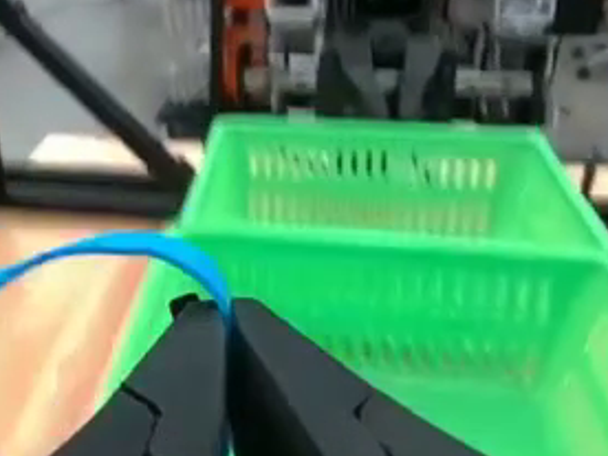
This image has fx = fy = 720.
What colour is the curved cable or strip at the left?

Bright blue

Of the two, pixel 98,98 and the green tray at 479,278, which is closest to the camera?

the green tray at 479,278

Pixel 309,192 closer than 10 in to the lens? Reply YES or NO.

NO

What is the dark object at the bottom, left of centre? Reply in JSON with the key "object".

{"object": "gripper"}

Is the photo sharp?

No, the whole picture looks rather blurry.

Guess how far pixel 31,177 is from the lens.

26 in

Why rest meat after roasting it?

Resting lets the juices settle back into the meat, so less is lost when it is cut.

what is distance of pixel 459,142 to the camera

14 in

